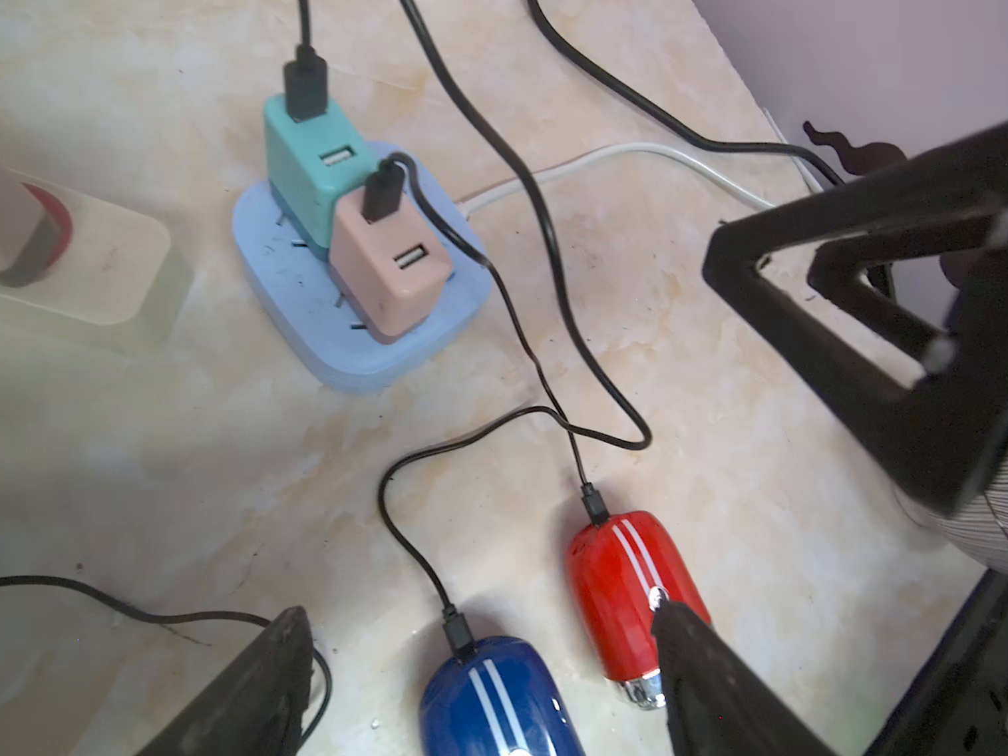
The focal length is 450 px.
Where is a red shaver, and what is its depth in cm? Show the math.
Location: (630, 588)
Endpoints: (585, 624), (692, 579)
Size in the image = sqrt((692 - 585)^2 + (624 - 579)^2) = 116 px
Actual size: about 5.2 cm
Distance from the camera = focal length * actual size / size in the image = 450 * 5.2 / 116 = 20.2 cm
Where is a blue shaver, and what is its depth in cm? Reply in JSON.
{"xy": [477, 725], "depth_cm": 15.7}
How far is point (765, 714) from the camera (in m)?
0.07
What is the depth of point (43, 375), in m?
0.17
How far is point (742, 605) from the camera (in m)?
0.24
